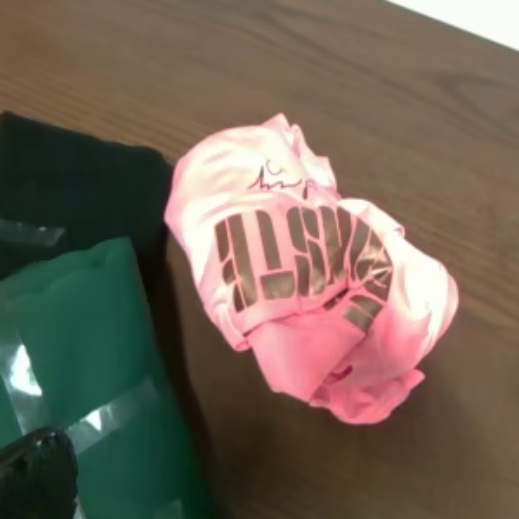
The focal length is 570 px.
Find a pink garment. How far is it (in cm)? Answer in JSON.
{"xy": [325, 295], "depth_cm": 32.1}
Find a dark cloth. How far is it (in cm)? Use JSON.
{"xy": [33, 174], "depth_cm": 33.2}
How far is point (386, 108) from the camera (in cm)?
50.4
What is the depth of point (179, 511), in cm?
25.6
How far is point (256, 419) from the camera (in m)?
0.33
